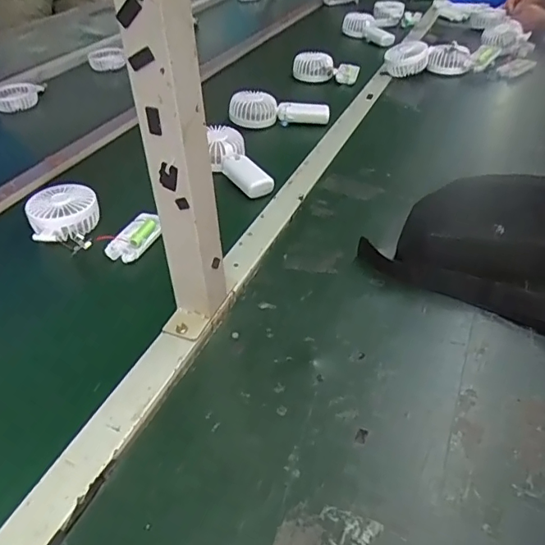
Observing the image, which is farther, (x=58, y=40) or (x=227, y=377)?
(x=58, y=40)

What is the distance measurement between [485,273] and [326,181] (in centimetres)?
28.2

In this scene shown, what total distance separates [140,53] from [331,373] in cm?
31.5

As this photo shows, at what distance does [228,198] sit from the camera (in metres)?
0.740

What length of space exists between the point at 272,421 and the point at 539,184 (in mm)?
395

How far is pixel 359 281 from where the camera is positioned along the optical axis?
0.574 m

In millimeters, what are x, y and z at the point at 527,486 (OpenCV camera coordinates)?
(191, 160, 380)

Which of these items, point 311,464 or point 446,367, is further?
point 446,367

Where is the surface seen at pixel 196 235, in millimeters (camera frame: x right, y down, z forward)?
(-69, -34, 459)

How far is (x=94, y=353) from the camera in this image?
64.4 cm

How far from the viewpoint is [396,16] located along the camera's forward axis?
1.466 metres

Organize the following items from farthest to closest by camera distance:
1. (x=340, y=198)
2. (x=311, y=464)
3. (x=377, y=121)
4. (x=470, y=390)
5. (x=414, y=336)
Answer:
1. (x=377, y=121)
2. (x=340, y=198)
3. (x=414, y=336)
4. (x=470, y=390)
5. (x=311, y=464)

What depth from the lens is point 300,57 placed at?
108.0cm

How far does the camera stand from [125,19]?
36.2cm

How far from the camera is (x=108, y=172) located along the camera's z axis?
85.8 cm

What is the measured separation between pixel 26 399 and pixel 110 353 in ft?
0.371

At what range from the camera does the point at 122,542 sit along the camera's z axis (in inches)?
14.36

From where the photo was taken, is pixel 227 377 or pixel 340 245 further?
pixel 340 245

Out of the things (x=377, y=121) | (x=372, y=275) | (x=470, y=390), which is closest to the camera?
(x=470, y=390)

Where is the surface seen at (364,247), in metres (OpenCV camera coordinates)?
(0.107, -0.029, 0.593)

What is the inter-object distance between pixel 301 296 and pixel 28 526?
12.76 inches

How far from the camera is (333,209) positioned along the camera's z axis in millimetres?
680

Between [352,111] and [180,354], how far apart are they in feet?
2.152
